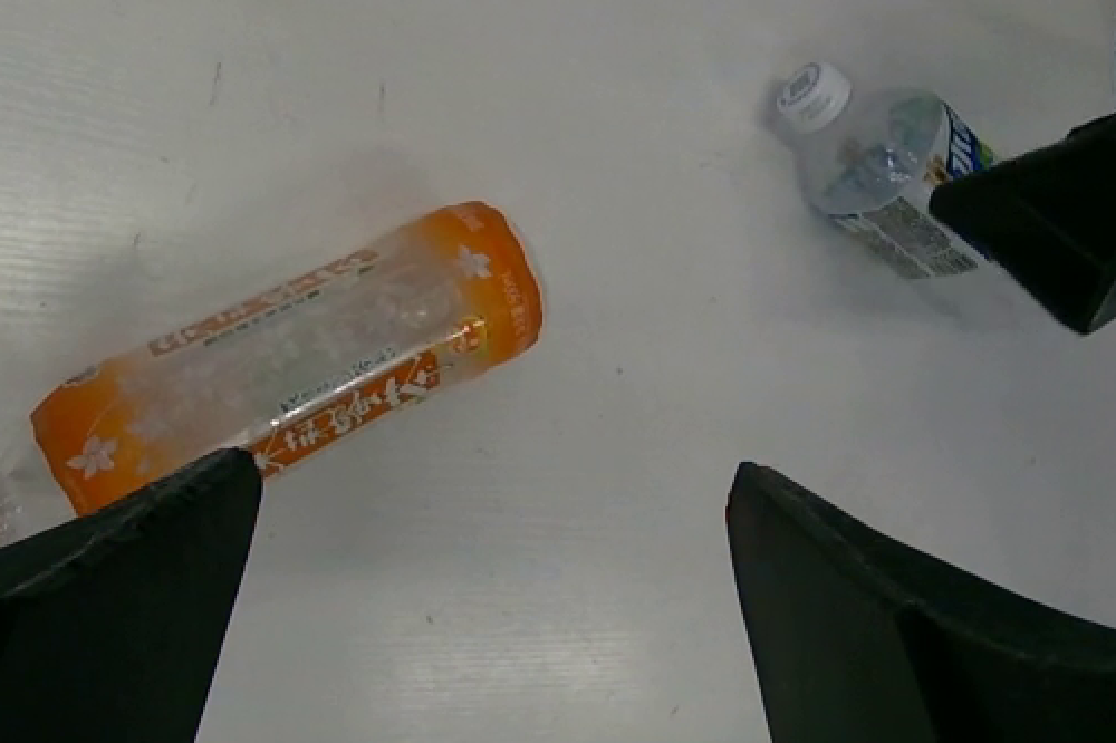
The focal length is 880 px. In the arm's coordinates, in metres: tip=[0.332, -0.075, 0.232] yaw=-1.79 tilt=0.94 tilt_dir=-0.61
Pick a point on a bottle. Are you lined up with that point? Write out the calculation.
Bottle: at (342, 344)
Where the gripper would land, going straight down: (293, 409)
Gap right in the image: about 0.017 m
Gap up in the image: about 0.021 m
Image right, in the arm's axes = (cos(yaw), sin(yaw)) = (cos(-1.79), sin(-1.79)) = (-0.217, -0.976)
Image up, in the arm's axes = (-sin(yaw), cos(yaw)) = (0.976, -0.217)
Move = gap right * image right + gap up * image up = 0.017 * (-0.217, -0.976) + 0.021 * (0.976, -0.217) = (0.017, -0.021) m
Goal = tip + move = (0.332, -0.075) + (0.017, -0.021) = (0.349, -0.096) m
Distance to move = sqrt(0.017^2 + (-0.021)^2) = 0.027 m
Lined up (within 0.02 m)? 0.027 >= 0.02, so no
